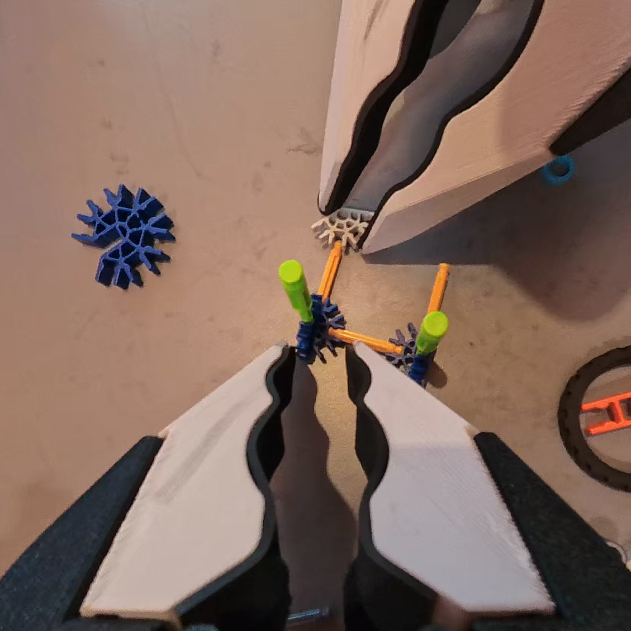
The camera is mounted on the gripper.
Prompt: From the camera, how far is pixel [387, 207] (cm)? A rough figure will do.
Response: Pixel [387, 207] sits about 14 cm away.

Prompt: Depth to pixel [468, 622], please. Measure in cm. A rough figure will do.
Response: Pixel [468, 622] sits about 5 cm away.

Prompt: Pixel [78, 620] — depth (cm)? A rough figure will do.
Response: Looks like 6 cm.

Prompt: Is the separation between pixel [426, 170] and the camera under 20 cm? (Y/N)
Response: Y

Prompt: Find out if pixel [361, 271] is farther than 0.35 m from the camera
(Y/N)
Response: N

